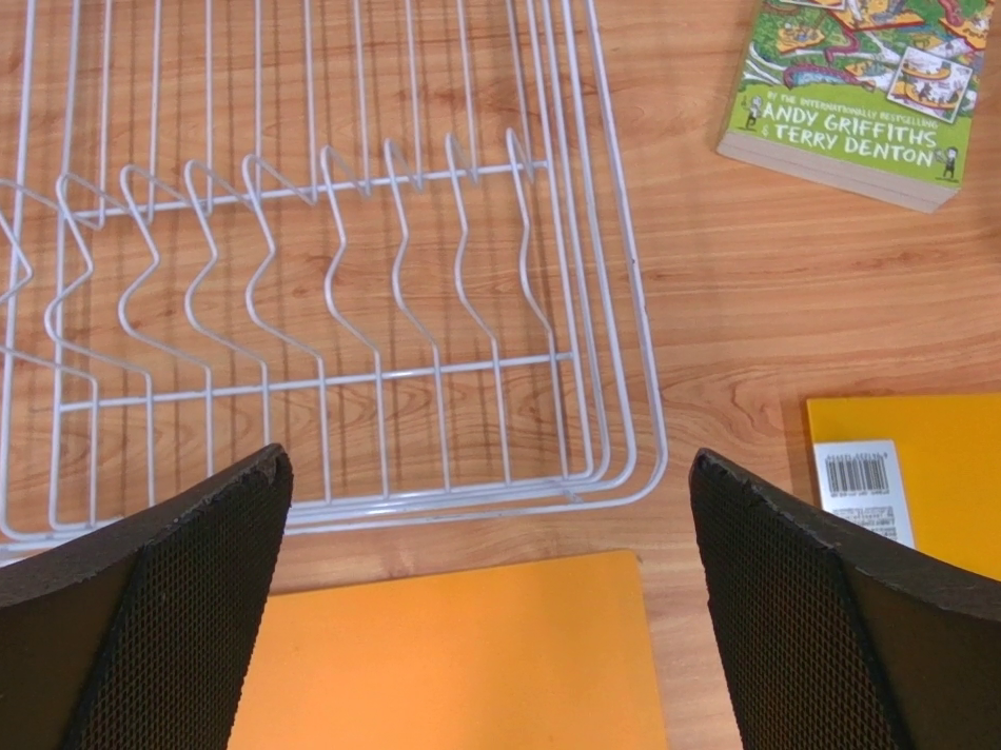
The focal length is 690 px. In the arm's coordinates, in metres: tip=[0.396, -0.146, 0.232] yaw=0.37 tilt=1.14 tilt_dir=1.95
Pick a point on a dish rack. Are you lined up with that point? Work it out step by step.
Dish rack: at (269, 279)
Where the gripper would land if it went straight down: (497, 523)
Offset right in the image ≈ -0.133 m
Offset up in the image ≈ 0.135 m
Image right, in the arm's axes = (cos(yaw), sin(yaw)) = (cos(0.37), sin(0.37)) = (0.932, 0.362)
Image up, in the arm's axes = (-sin(yaw), cos(yaw)) = (-0.362, 0.932)
Move = offset right × image right + offset up × image up = -0.133 × (0.932, 0.362) + 0.135 × (-0.362, 0.932) = (-0.173, 0.078) m
Goal = tip + move = (0.396, -0.146) + (-0.173, 0.078) = (0.223, -0.068) m
Distance to move = √((-0.173)² + 0.078²) = 0.190 m
Lined up (within 0.02 m)? 0.190 ≥ 0.02, so no
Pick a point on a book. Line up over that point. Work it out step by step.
Book: at (855, 103)
Where the gripper would land if it went straight down: (497, 523)
Offset right in the image ≈ 0.201 m
Offset up in the image ≈ 0.232 m
Image right, in the arm's axes = (cos(yaw), sin(yaw)) = (cos(0.37), sin(0.37)) = (0.932, 0.362)
Image up, in the arm's axes = (-sin(yaw), cos(yaw)) = (-0.362, 0.932)
Move = offset right × image right + offset up × image up = 0.201 × (0.932, 0.362) + 0.232 × (-0.362, 0.932) = (0.103, 0.289) m
Goal = tip + move = (0.396, -0.146) + (0.103, 0.289) = (0.499, 0.143) m
Distance to move = √(0.103² + 0.289²) = 0.307 m
Already lined up (within 0.02 m)? 0.307 ≥ 0.02, so no
